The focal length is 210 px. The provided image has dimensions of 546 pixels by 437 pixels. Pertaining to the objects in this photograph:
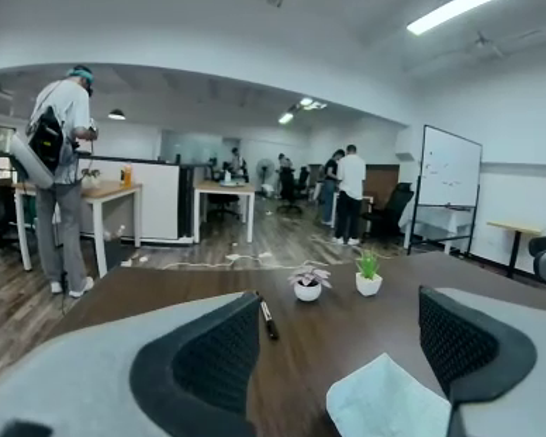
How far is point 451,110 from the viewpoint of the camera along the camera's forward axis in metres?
2.201

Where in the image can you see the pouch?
(394, 425)

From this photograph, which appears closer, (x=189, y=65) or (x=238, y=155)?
(x=189, y=65)

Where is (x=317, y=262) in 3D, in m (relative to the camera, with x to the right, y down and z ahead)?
(0.488, 0.508, 2.410)

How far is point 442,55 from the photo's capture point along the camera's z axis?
1.910 metres

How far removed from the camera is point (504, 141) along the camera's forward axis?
1.496 m

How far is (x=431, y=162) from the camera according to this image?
69.10 inches

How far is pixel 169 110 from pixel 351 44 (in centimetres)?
380.8

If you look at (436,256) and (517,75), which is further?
(517,75)

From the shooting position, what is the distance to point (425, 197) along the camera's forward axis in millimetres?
1840

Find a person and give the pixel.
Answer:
(61, 166)

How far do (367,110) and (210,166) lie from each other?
9.153 ft

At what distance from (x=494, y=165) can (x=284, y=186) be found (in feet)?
13.758

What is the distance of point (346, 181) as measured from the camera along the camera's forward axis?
2.819m

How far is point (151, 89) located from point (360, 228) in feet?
16.556

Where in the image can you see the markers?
(263, 318)

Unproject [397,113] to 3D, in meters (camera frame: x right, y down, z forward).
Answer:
(1.999, -1.763, 2.836)

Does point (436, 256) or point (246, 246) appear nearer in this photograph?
point (436, 256)

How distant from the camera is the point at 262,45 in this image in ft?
7.458

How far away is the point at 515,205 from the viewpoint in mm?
1474
